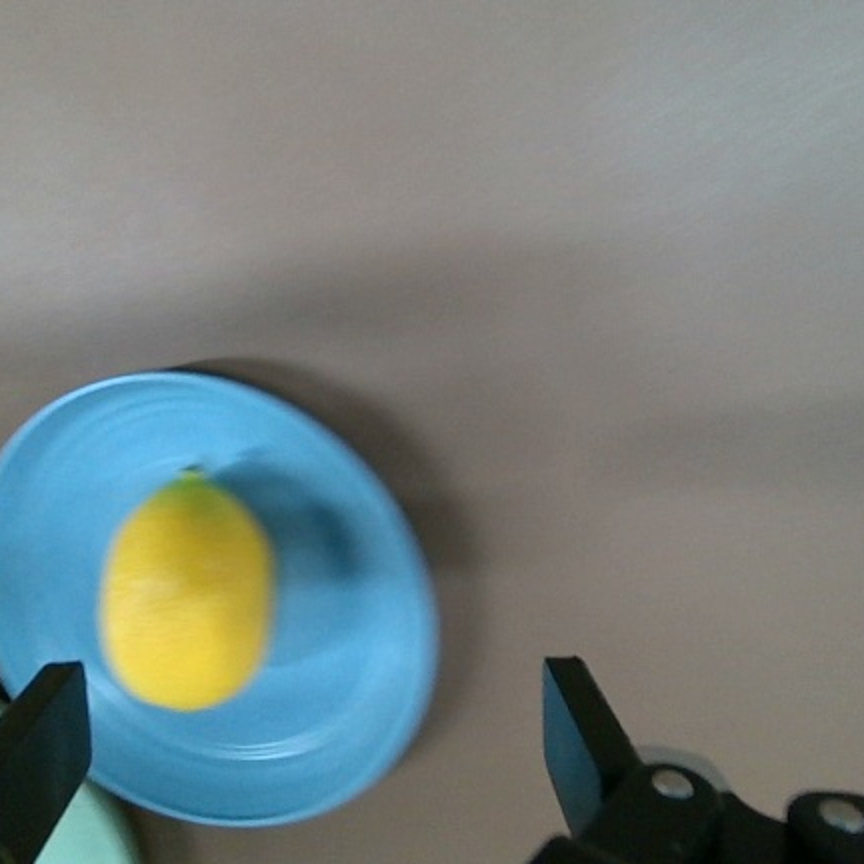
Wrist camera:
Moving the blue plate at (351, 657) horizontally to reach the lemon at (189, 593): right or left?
Left
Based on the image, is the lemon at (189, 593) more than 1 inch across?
Yep
